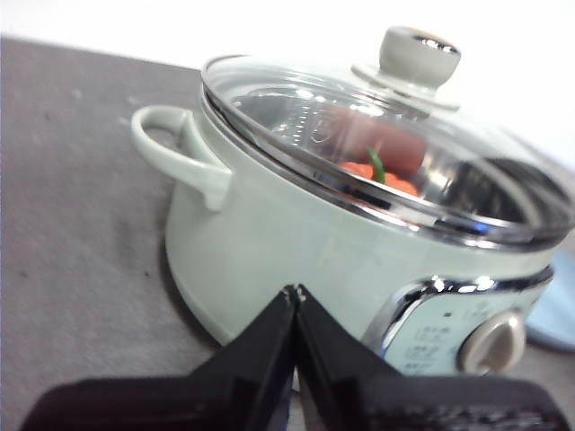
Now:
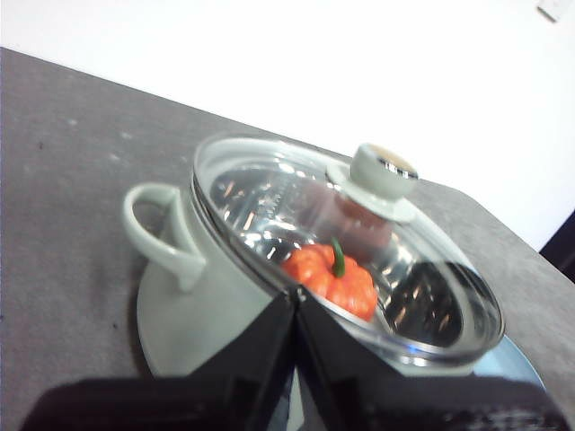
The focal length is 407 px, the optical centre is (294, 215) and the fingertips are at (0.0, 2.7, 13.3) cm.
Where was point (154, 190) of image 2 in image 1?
[163, 113]
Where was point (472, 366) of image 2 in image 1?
[547, 254]
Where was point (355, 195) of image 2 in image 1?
[387, 91]
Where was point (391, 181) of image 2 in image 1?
[431, 58]
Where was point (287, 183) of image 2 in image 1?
[307, 111]
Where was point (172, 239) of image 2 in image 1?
[191, 157]
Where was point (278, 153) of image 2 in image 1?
[293, 78]
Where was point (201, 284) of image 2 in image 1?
[231, 198]
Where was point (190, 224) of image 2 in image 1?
[209, 138]
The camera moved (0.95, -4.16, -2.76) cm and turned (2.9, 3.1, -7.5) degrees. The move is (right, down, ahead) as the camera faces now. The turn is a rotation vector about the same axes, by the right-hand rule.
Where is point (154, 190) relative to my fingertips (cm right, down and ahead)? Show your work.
In image 1: (163, 113)
Lens distortion: small
With the camera's turn undone = (163, 113) rotated by (-2.9, -3.1, 7.5) degrees = (153, 115)
Shift in y = 115 − 190 = -75 px
Pixels from centre = 115 − 215 = -100 px
Depth = (focal length × move down − pixels from centre × move ahead) / shift = (407 × (-4.16) − (-100) × (-2.76)) / (-75) = (-1693.12 − 276) / (-75) = -1969.12 / (-75) = 26.3 cm
Right of the camera = (x − centre x) × depth / focal length = (154 − 294) × 26.3 / 407 = -9.0 cm
Down from the camera = (y − centre y) × depth / focal length = (190 − 215) × 26.3 / 407 = -1.6 cm
Offset = (right, down, depth) − fingertips = (-9.0, -1.6, 26.3) − (0.0, 2.7, 13.3) = (-9.0, -4.3, 13.0) cm
Is that point where the fingertips would close? no
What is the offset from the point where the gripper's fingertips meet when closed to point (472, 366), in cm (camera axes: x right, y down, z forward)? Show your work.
In image 1: (547, 254)
Lens distortion: small
With the camera's turn undone = (547, 254) rotated by (-2.9, -3.1, 7.5) degrees = (511, 304)
Shift in y = 304 − 366 = -62 px
Pixels from centre = 304 − 215 = 89 px
Depth = (focal length × move down − pixels from centre × move ahead) / shift = (407 × (-4.16) − 89 × (-2.76)) / (-62) = (-1693.12 − (-245.64)) / (-62) = -1447.48 / (-62) = 23.3 cm
Right of the camera = (x − centre x) × depth / focal length = (472 − 294) × 23.3 / 407 = 10.2 cm
Down from the camera = (y − centre y) × depth / focal length = (366 − 215) × 23.3 / 407 = 8.6 cm
Offset = (right, down, depth) − fingertips = (10.2, 8.6, 23.3) − (0.0, 2.7, 13.3) = (10.2, 5.9, 10.0) cm
Is that point where the fingertips would close? no
